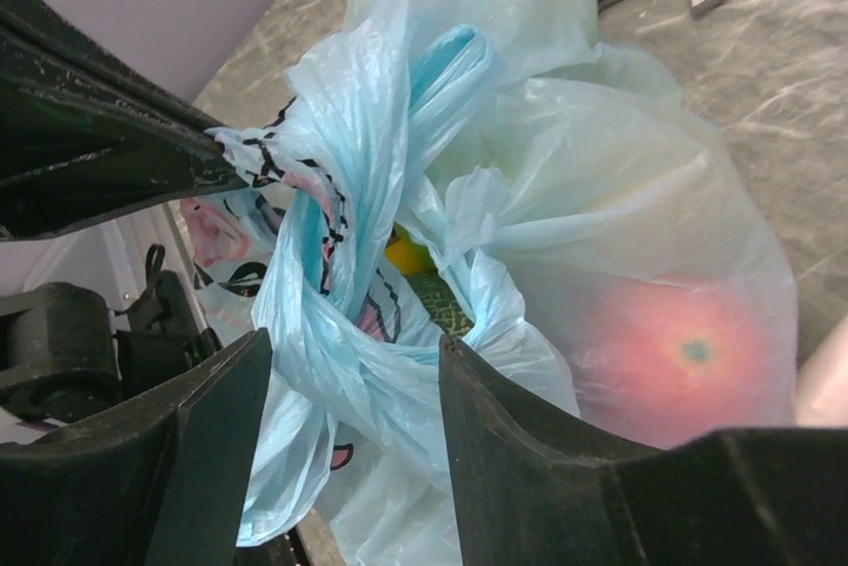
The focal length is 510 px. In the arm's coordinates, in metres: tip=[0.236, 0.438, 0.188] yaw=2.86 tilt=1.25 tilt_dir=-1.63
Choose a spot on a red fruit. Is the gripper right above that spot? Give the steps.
Red fruit: at (671, 362)
Spot straight below the gripper: (360, 347)
Offset right in the image ~ 0.075 m
Offset up in the image ~ 0.002 m
Image right, in the arm's axes = (cos(yaw), sin(yaw)) = (cos(2.86), sin(2.86)) = (-0.961, 0.278)
Image up, in the arm's axes = (-sin(yaw), cos(yaw)) = (-0.278, -0.961)
Move = offset right * image right + offset up * image up = 0.075 * (-0.961, 0.278) + 0.002 * (-0.278, -0.961) = (-0.073, 0.019) m
Target = tip + move = (0.236, 0.438) + (-0.073, 0.019) = (0.163, 0.457) m
Length of the move = sqrt((-0.073)**2 + 0.019**2) = 0.075 m
Lined up (within 0.02 m)? 0.075 >= 0.02, so no
